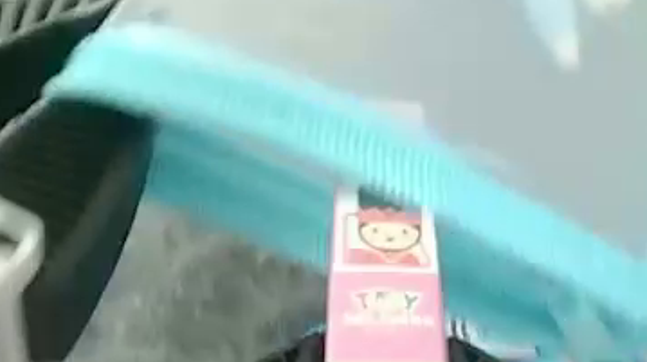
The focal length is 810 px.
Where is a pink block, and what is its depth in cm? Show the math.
Pixel: (386, 274)
Endpoints: (328, 310), (442, 310)
Apparent size = 442 - 328 = 114 px
Actual size ≈ 1.6 cm
Depth = focal length * actual size / apparent size = 810 * 1.6 / 114 = 11.4 cm
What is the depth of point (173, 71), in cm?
13.7
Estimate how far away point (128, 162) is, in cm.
13.6
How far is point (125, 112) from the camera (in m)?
0.142
